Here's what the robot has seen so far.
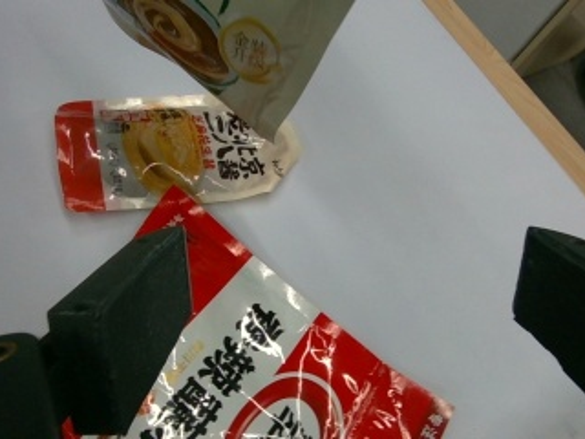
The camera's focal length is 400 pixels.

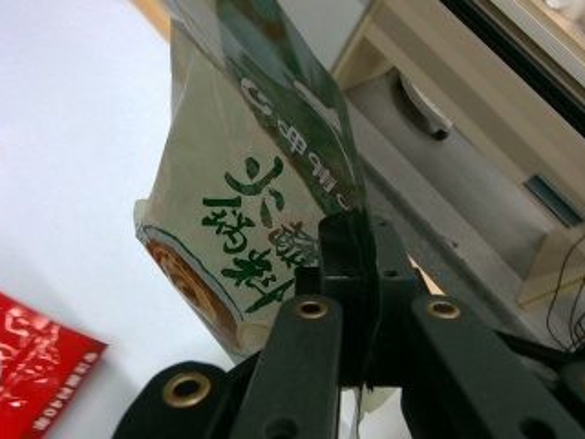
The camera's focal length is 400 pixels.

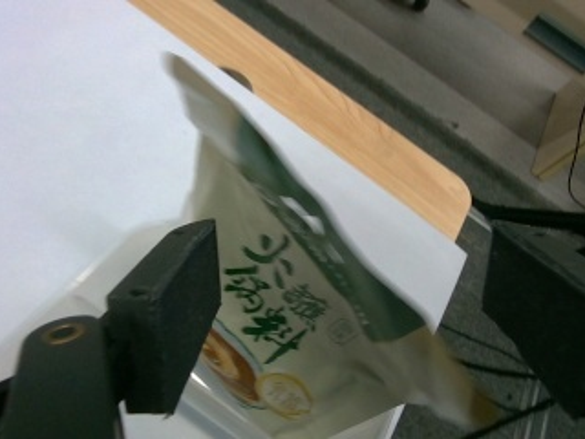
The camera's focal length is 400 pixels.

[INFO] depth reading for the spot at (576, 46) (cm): 102
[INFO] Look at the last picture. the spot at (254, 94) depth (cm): 36
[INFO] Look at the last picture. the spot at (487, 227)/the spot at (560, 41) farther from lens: spot at (487, 227)
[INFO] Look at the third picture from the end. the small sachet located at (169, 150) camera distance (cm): 27
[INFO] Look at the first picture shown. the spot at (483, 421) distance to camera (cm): 25
